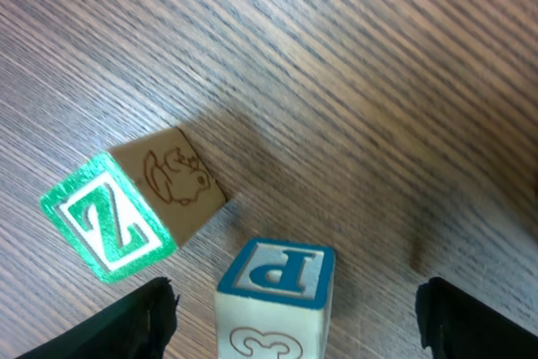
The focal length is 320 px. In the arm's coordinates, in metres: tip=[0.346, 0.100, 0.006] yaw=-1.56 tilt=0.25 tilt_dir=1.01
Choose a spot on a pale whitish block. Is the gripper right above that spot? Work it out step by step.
Pale whitish block: pixel (273, 297)
Going straight down, the gripper lands at: (298, 294)
Gap right in the image ≈ -0.004 m
Gap up in the image ≈ 0.008 m
Image right, in the arm's axes = (cos(yaw), sin(yaw)) = (cos(-1.56), sin(-1.56)) = (0.011, -1.000)
Image up, in the arm's axes = (-sin(yaw), cos(yaw)) = (1.000, 0.011)
Move = gap right × image right + gap up × image up = -0.004 × (0.011, -1.000) + 0.008 × (1.000, 0.011) = (0.008, 0.004) m
New position = tip + move = (0.346, 0.100) + (0.008, 0.004) = (0.354, 0.104) m
Length of the move = √(0.008² + 0.004²) = 0.009 m
Lined up (within 0.02 m)? 0.009 < 0.02, so yes
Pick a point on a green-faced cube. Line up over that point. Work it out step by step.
Green-faced cube: pixel (134, 203)
Going straight down, the gripper lands at: (298, 294)
Gap right in the image ≈ -0.037 m
Gap up in the image ≈ 0.032 m
Image right, in the arm's axes = (cos(yaw), sin(yaw)) = (cos(-1.56), sin(-1.56)) = (0.011, -1.000)
Image up, in the arm's axes = (-sin(yaw), cos(yaw)) = (1.000, 0.011)
Move = gap right × image right + gap up × image up = -0.037 × (0.011, -1.000) + 0.032 × (1.000, 0.011) = (0.032, 0.037) m
New position = tip + move = (0.346, 0.100) + (0.032, 0.037) = (0.378, 0.137) m
Length of the move = √(0.032² + 0.037²) = 0.049 m
Lined up already (within 0.02 m)? 0.049 ≥ 0.02, so no
